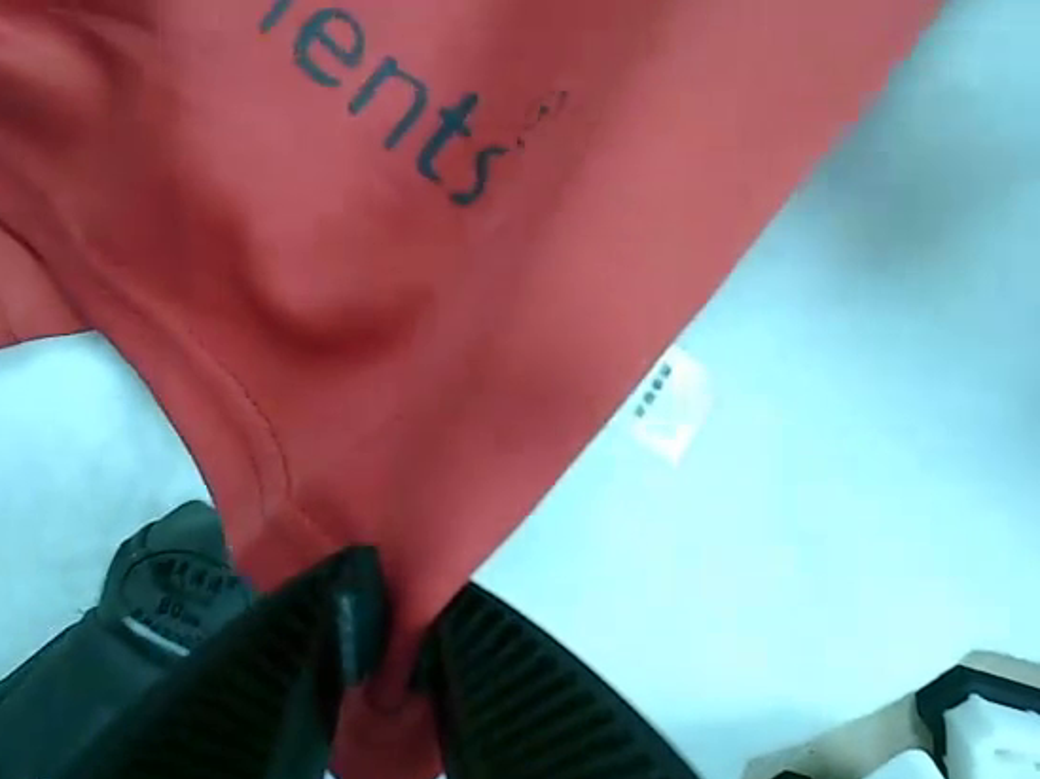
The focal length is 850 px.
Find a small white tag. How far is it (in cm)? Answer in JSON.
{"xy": [665, 402], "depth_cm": 20.8}
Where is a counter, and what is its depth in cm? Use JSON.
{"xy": [889, 342], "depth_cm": 19.8}
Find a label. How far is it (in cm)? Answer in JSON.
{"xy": [179, 594], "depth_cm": 20.6}
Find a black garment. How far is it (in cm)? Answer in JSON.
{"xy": [0, 742], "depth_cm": 23.0}
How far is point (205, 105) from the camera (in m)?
0.179
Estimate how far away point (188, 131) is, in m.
0.180
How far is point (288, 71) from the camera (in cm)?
17.8
